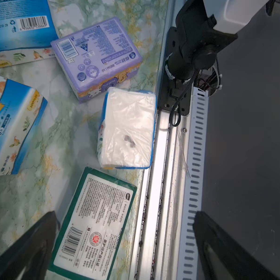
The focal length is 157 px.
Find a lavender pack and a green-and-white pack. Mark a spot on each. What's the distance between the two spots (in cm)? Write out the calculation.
Lavender pack: at (96, 58), depth ≈ 27.4 cm
Green-and-white pack: at (94, 228), depth ≈ 23.6 cm
Difference across the image ≈ 25.7 cm
Depth difference = 27.4 − 23.6 = 3.8 cm
Total distance = √(difference across the image² + depth difference²) = √(25.7² + 3.8²) = 26.0 cm
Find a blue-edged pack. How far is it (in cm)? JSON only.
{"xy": [126, 130], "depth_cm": 19.0}
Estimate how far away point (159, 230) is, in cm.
30.2
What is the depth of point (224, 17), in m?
0.186
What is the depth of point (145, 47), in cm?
36.5
